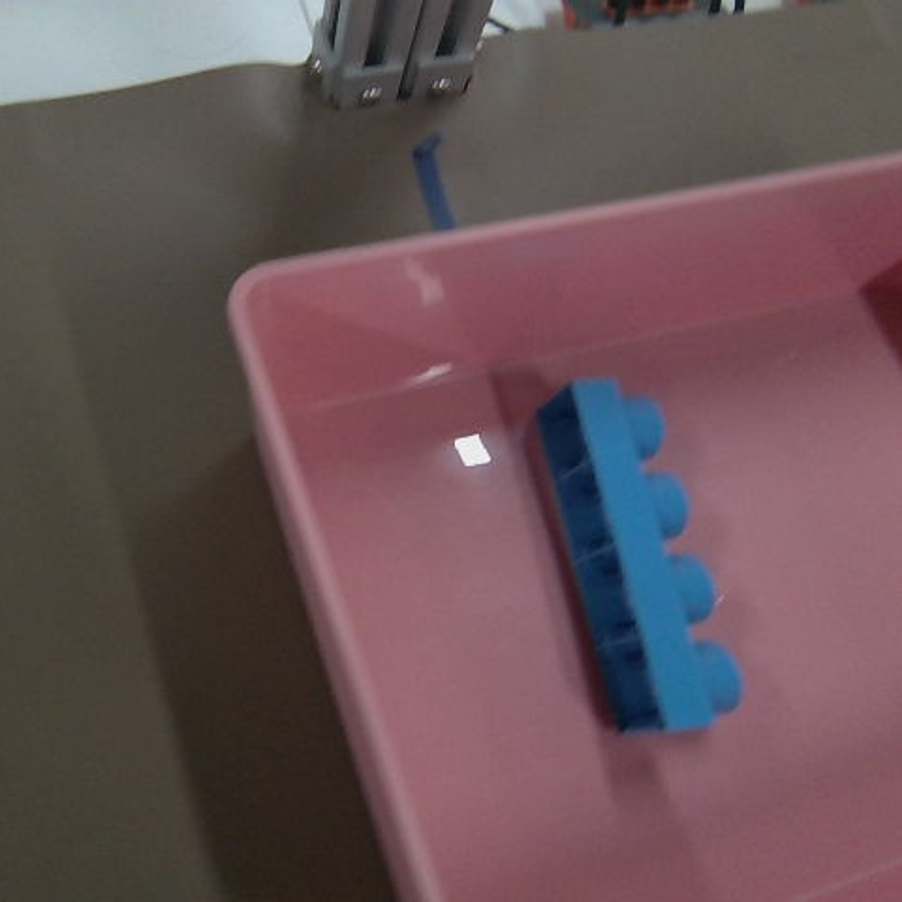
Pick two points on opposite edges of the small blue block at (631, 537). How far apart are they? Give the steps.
Real size ~ 12.5 cm
Edge pixels: (586, 379), (686, 728)
Size in pixels = sqrt((686 - 586)**2 + (728 - 379)**2) = 363 px
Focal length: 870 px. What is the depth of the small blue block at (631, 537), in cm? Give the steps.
Depth = focal length * real size / size in pixels = 870 * 12.5 / 363 = 30.0 cm
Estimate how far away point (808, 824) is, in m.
0.315
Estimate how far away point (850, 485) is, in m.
0.360
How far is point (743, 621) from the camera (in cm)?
33.6
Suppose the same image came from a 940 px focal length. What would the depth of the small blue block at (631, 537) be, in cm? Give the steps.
Depth = focal length * real size / size in pixels = 940 * 12.5 / 363 = 32.4 cm
